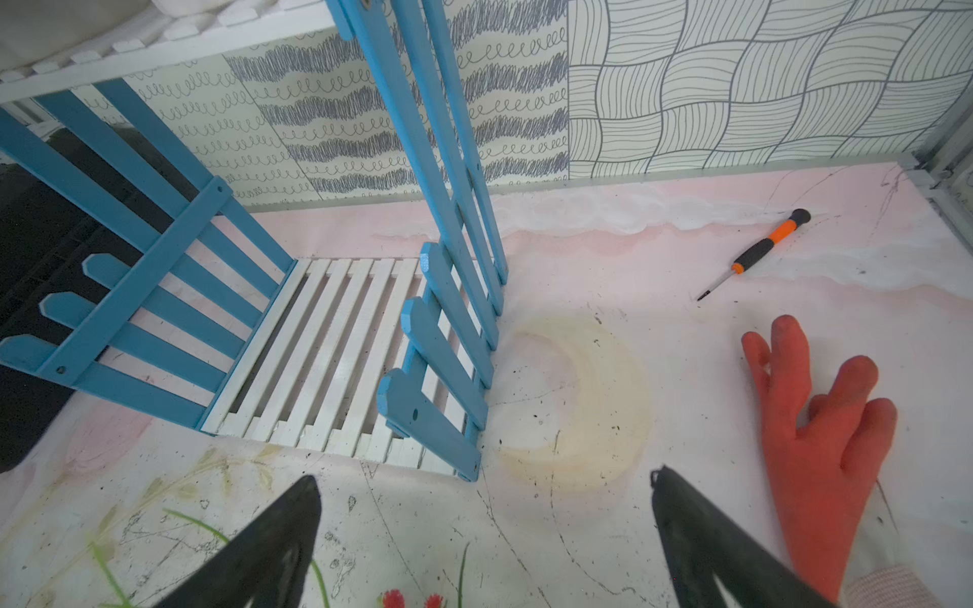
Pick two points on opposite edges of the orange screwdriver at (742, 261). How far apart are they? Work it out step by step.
Real span ≈ 13.9 cm
Opposite edges: (696, 299), (807, 210)
Span in the image = sqrt((807 - 696)^2 + (299 - 210)^2) = 142 px
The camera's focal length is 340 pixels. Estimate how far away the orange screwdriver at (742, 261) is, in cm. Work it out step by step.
Distance from the camera = focal length * real span / span in the image = 340 * 13.9 / 142 = 33.3 cm
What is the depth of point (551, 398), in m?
0.303
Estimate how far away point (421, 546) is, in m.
0.262
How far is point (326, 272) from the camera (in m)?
0.426
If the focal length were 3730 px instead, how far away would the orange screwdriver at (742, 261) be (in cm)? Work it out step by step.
Distance from the camera = focal length * real span / span in the image = 3730 * 13.9 / 142 = 365.1 cm
